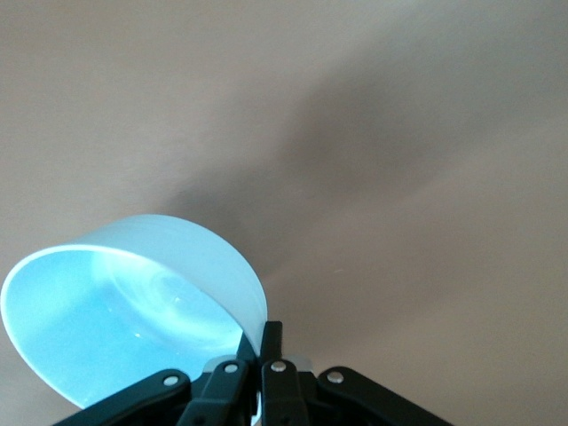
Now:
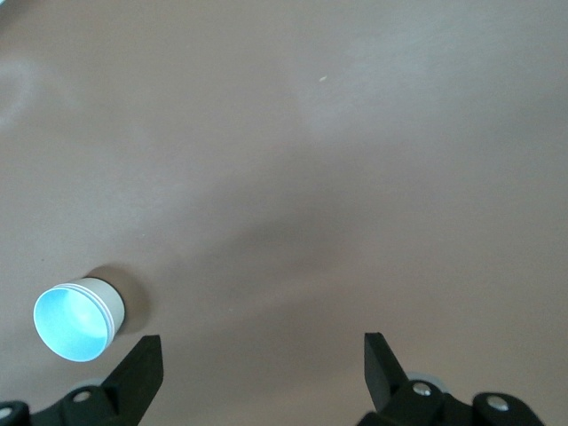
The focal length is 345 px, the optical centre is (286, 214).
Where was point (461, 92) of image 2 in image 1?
out of view
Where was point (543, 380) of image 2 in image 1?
out of view
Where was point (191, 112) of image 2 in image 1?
out of view
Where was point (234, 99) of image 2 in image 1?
out of view
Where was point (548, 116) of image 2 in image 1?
out of view
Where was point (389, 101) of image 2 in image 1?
out of view
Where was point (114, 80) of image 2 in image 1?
out of view
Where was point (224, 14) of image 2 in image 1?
out of view
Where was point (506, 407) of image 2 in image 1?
on the gripper
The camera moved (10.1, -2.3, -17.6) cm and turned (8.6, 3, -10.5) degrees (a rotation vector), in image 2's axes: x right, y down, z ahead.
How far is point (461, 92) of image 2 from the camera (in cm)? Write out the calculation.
Match in image 1: out of view, so can't triangulate
Depth by eye ≈ 39.0 cm
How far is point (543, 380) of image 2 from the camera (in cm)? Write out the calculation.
Match in image 1: out of view, so can't triangulate
Depth by eye ≈ 46.1 cm
